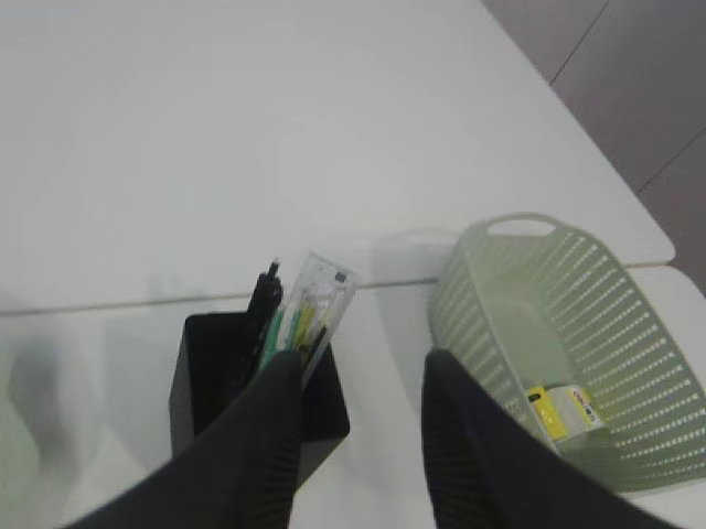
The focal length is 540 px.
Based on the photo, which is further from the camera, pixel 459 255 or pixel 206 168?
pixel 206 168

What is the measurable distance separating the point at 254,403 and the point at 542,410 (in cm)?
35.8

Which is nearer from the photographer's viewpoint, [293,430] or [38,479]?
[293,430]

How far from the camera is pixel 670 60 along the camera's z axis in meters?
1.232

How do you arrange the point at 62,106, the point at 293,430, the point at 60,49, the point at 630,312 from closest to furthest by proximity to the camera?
the point at 293,430 → the point at 630,312 → the point at 62,106 → the point at 60,49

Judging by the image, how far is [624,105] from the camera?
1.325 m

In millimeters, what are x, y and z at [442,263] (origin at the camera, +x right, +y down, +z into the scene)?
(84, 17, 511)

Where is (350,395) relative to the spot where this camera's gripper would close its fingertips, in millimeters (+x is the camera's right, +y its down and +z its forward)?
(-5, 77, 274)

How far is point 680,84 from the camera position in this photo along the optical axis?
4.286ft

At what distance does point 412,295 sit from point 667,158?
140.7 centimetres

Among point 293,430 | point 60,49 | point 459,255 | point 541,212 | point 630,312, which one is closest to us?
point 293,430

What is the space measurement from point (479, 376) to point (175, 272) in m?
0.234

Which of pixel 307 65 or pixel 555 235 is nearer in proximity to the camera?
pixel 555 235

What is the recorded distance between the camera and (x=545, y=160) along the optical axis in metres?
0.687

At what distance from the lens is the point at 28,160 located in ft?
1.420

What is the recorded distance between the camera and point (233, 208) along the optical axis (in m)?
0.469

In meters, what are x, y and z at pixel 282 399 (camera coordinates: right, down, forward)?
(-0.012, 0.027, 0.095)

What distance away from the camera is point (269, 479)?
0.083 meters

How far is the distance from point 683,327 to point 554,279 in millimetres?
187

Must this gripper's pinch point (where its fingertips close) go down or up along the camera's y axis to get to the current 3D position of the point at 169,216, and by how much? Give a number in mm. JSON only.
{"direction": "up", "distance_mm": 56}

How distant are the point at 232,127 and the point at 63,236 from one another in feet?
0.647

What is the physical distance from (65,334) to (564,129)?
2.158 feet

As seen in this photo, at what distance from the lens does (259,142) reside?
0.533 m

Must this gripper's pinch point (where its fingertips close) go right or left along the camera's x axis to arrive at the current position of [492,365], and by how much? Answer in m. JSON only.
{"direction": "right", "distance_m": 0.088}

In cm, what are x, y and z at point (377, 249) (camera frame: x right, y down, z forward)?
(2.2, 0.3, 49.6)

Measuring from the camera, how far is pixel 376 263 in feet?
1.588

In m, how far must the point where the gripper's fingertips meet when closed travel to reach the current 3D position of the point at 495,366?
0.250
